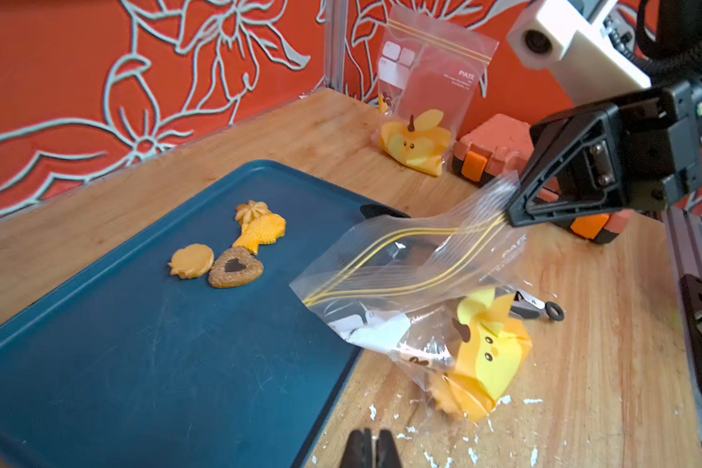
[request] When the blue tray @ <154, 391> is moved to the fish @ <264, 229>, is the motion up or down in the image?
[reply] up
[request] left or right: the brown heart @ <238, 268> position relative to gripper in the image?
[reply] left
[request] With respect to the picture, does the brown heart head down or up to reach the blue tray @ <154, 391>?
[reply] down
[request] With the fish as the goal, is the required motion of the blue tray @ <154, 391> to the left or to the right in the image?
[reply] right
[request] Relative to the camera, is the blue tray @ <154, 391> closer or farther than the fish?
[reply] closer
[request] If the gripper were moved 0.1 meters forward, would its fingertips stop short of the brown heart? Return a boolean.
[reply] true
